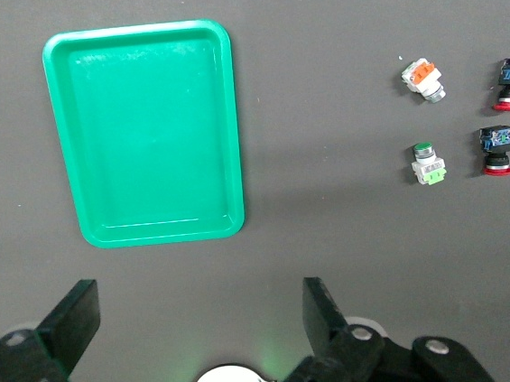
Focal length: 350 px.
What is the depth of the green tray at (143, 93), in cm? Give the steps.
True span ≈ 32.9 cm
Edge pixels: (134, 27), (155, 243)
Span in the image = sqrt((155 - 134)^2 + (243 - 27)^2) = 217 px
Distance = focal length * true span / span in the image = 350 * 32.9 / 217 = 53.1 cm
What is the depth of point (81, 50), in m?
0.50
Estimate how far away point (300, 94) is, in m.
0.53
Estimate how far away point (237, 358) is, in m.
0.68
